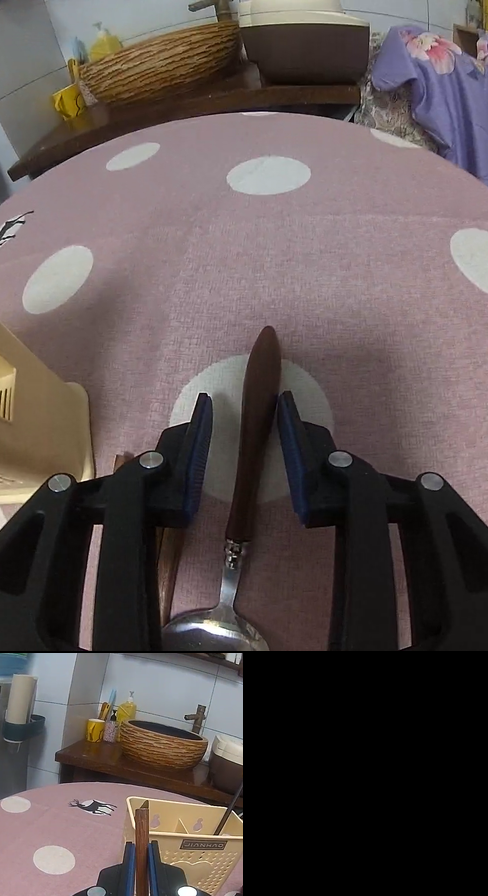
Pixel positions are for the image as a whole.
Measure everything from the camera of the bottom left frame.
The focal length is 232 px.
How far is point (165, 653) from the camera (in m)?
1.08
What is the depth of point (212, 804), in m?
0.87
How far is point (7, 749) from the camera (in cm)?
75.6
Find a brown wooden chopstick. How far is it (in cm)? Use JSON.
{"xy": [142, 876], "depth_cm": 11.3}
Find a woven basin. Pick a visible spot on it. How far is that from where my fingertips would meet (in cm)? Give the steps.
Where the fingertips would meet: pixel (141, 849), depth ≈ 13.1 cm
Woven basin: pixel (164, 743), depth ≈ 82.5 cm
Ahead = object depth - fingertip depth = 82.5 - 13.1 = 69.4 cm
Right of the fingertips ≈ 8.2 cm
Down from the fingertips ≈ -19.7 cm
Straight-line distance = sqrt(ahead^2 + right^2 + down^2) = sqrt(69.4^2 + 8.2^2 + (-19.7)^2) = 72.6 cm
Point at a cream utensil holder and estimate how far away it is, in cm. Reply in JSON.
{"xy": [202, 857], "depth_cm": 23.3}
